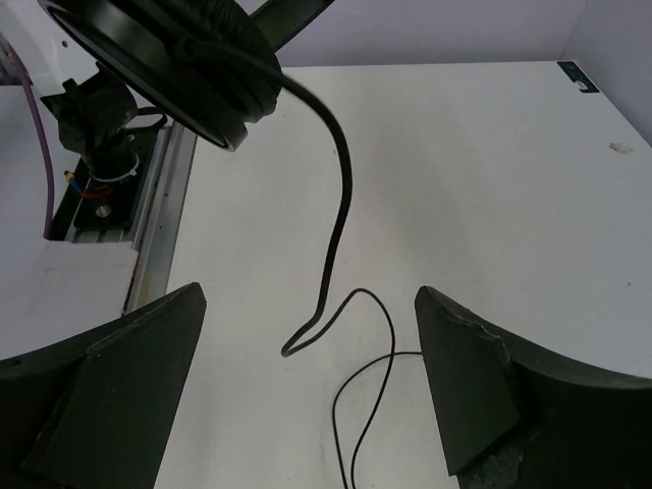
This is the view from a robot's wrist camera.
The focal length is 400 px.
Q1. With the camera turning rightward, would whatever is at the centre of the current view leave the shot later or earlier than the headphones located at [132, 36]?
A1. Later

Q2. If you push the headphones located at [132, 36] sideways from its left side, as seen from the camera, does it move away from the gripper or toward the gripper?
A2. Toward the gripper

